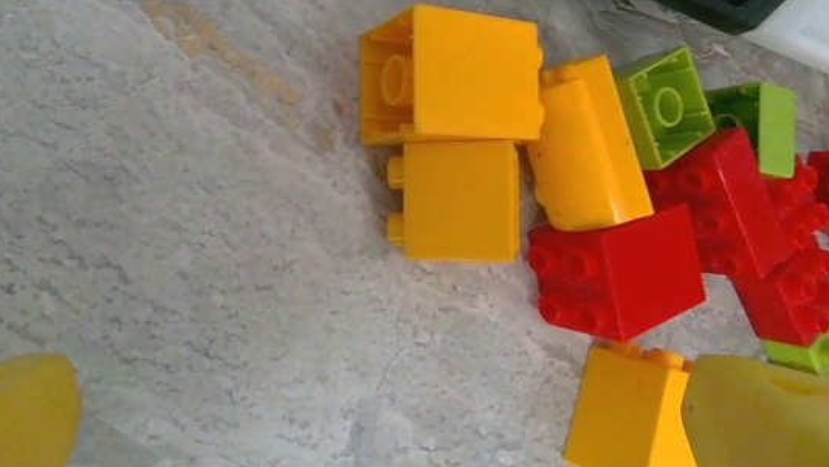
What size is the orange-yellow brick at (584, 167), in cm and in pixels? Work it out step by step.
True span: about 4.7 cm
Edges: (554, 68), (602, 227)
Apparent span = sqrt((602 - 554)^2 + (227 - 68)^2) = 166 px
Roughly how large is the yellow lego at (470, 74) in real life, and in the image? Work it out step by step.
True span: about 4.9 cm
Edges: (360, 74), (538, 74)
Apparent span = 538 - 360 = 178 px
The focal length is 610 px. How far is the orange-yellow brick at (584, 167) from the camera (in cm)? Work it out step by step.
Distance from the camera = focal length * true span / apparent span = 610 * 4.7 / 166 = 17.3 cm
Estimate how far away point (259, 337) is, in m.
0.157
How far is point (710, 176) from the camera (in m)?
0.196
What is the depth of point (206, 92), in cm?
15.5
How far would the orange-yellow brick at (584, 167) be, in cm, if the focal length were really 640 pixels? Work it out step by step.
Distance from the camera = focal length * true span / apparent span = 640 * 4.7 / 166 = 18.1 cm
